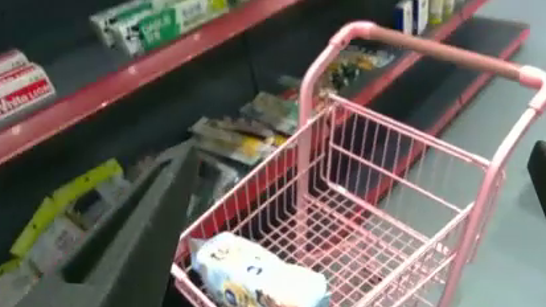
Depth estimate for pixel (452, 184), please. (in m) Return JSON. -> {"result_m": 1.690}
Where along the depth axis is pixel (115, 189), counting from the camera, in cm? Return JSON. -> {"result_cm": 106.3}
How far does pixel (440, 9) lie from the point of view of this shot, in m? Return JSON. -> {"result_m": 1.616}
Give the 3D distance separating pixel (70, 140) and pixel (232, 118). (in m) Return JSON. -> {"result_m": 0.483}
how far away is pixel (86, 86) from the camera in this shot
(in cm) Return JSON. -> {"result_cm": 76.5}
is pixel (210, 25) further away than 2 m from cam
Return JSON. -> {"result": false}
